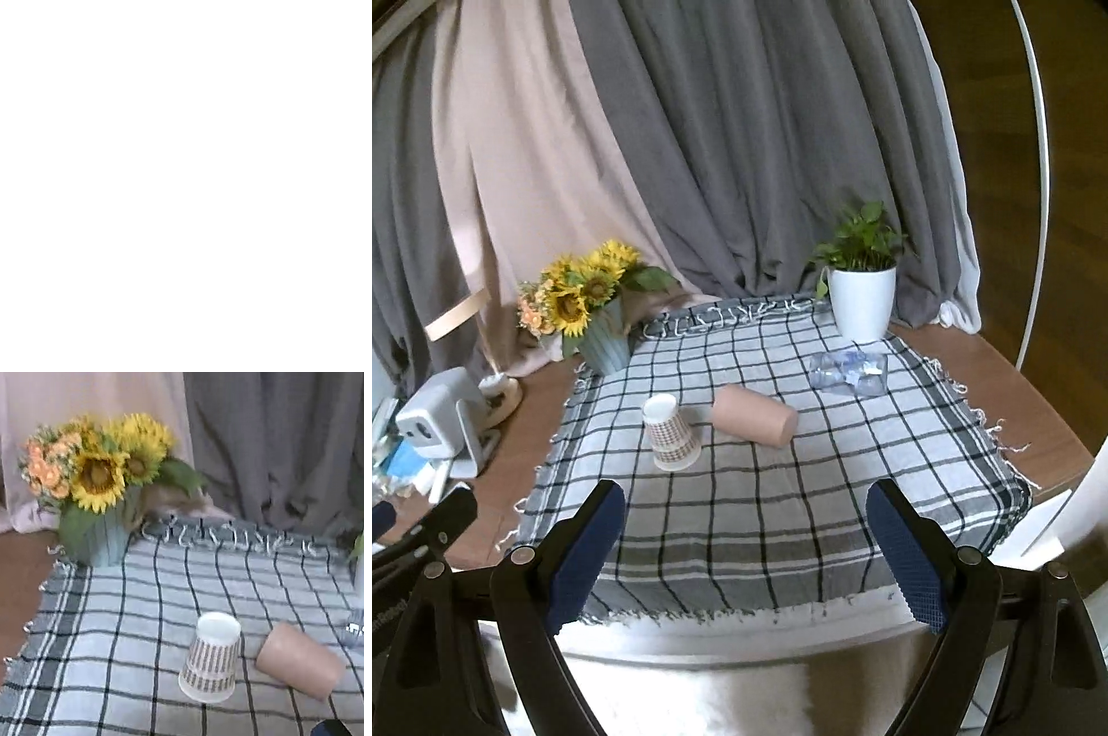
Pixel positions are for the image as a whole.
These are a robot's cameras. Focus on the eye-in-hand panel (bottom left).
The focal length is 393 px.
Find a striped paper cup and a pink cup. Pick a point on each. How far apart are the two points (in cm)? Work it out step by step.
Striped paper cup: at (211, 656), depth ≈ 43.3 cm
Pink cup: at (298, 665), depth ≈ 45.7 cm
Offset across the image ≈ 11.7 cm
Depth offset = 45.7 − 43.3 = 2.4 cm
Total distance = √(offset across the image² + depth offset²) = √(11.7² + 2.4²) = 11.9 cm
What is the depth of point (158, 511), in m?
0.809
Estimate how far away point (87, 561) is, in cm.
71.3
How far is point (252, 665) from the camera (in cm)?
52.1
